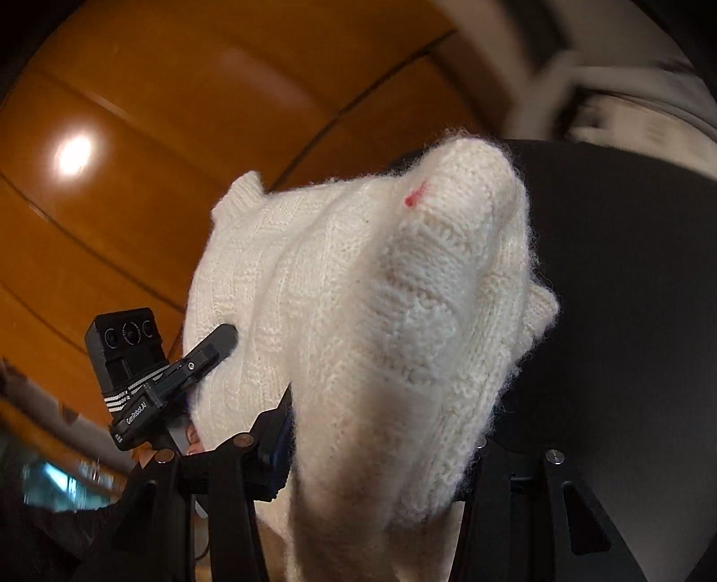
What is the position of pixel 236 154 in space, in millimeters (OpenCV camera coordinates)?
(-300, -389, 548)

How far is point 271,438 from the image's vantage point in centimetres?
8.6

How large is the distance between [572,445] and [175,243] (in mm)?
811

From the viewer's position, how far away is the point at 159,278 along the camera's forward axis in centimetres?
58.6

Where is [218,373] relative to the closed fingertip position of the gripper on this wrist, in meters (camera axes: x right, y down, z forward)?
(-0.092, 0.003, 0.030)

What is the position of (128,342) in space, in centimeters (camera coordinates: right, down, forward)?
(-19.0, 2.5, 16.8)

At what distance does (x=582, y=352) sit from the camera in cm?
18.0

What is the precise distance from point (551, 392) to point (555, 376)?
14 mm

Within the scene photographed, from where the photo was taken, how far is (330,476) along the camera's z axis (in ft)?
0.263

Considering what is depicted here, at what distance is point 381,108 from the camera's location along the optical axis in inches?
24.79

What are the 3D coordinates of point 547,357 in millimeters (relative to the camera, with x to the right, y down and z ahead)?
(171, 41, 205)

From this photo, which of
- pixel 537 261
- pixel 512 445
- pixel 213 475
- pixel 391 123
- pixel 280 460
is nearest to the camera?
pixel 213 475

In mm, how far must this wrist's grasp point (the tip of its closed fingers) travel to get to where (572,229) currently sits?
294

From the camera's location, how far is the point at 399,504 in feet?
0.259

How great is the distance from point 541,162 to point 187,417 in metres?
0.537

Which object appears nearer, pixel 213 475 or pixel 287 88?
pixel 213 475

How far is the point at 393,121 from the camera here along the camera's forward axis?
659 mm

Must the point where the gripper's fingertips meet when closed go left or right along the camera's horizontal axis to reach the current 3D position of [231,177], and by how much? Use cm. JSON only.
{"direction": "left", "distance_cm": 31.2}

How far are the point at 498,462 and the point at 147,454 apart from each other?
9.52 inches

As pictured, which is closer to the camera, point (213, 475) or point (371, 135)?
point (213, 475)

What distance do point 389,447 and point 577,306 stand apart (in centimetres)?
23.8

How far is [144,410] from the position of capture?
5.20 inches

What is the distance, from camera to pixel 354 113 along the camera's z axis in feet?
2.017

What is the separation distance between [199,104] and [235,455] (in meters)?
0.756

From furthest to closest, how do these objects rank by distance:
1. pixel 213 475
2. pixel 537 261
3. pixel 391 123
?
pixel 391 123, pixel 537 261, pixel 213 475

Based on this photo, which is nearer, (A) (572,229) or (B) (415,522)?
(B) (415,522)

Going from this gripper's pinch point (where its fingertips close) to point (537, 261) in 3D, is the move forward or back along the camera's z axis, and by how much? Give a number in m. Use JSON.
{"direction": "forward", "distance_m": 0.125}
